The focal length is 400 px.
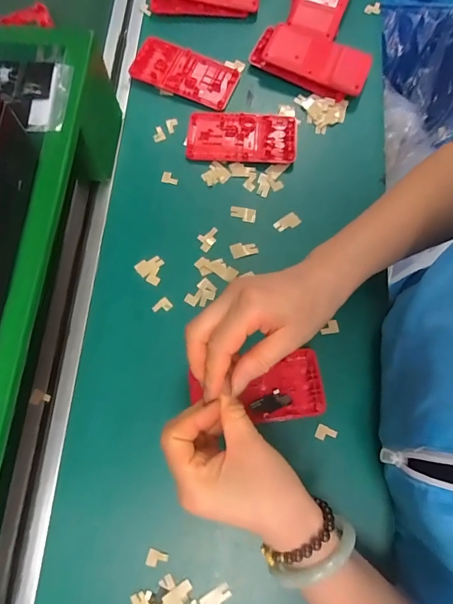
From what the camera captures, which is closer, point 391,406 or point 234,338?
point 234,338

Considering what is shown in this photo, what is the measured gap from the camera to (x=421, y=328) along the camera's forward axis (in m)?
0.291

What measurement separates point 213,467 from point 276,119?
0.379 m

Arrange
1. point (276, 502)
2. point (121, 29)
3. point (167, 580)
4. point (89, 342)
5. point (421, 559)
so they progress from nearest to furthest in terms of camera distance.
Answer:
point (276, 502) < point (421, 559) < point (167, 580) < point (121, 29) < point (89, 342)

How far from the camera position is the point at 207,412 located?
10.43 inches

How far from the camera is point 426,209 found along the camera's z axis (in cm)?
33.1

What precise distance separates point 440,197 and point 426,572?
28.9 cm

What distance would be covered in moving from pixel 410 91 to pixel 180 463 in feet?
2.720

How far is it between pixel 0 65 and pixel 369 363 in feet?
1.452

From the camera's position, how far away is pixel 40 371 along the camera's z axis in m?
0.389

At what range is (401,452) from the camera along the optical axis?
286mm

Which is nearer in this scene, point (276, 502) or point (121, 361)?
point (276, 502)

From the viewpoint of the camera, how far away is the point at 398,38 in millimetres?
721

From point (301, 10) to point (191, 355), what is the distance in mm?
453

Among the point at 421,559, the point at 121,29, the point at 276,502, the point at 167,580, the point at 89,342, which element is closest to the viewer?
the point at 276,502

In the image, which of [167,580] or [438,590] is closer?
[438,590]

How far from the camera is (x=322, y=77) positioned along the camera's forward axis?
0.457 m

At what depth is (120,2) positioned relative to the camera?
0.502 metres

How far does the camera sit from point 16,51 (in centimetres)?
35.3

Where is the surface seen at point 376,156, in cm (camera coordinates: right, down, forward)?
(17.3, -16.7, 45.6)

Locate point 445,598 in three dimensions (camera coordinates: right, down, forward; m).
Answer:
(0.146, 0.198, 0.263)

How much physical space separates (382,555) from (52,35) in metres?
0.541

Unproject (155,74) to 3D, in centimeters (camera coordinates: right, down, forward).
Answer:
(-8.2, -26.4, 46.2)
